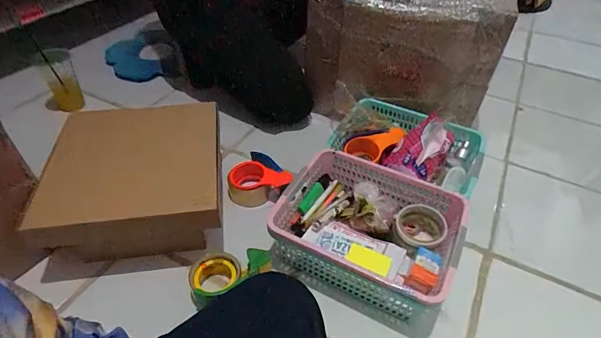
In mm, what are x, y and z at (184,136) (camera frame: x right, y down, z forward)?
(-206, -57, 666)

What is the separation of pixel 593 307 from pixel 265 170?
26.76 inches

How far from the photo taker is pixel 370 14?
32.34 inches

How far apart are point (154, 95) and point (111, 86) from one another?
0.173m

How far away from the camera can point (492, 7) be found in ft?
2.544

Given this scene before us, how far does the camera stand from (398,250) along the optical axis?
0.689m

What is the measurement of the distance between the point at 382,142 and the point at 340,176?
0.427ft

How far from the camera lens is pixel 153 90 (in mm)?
1215

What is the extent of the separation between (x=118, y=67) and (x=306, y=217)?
3.281ft

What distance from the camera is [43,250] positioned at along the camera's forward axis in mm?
652

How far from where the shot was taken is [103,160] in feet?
2.254

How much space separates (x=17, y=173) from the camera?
1.968 ft

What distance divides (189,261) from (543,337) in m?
0.690

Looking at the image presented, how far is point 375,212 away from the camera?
2.377 feet

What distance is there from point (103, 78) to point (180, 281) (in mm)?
947

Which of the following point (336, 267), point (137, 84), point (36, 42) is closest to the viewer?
point (336, 267)

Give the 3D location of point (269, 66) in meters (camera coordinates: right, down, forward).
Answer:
(-0.106, -0.352, 1.277)

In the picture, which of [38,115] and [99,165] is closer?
[99,165]

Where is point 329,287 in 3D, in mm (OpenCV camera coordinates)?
(53, 216, 679)

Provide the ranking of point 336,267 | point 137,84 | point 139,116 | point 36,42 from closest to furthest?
point 336,267 < point 139,116 < point 36,42 < point 137,84

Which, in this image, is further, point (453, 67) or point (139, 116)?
point (453, 67)

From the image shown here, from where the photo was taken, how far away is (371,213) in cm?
72.6

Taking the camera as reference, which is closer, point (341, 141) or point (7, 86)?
point (341, 141)
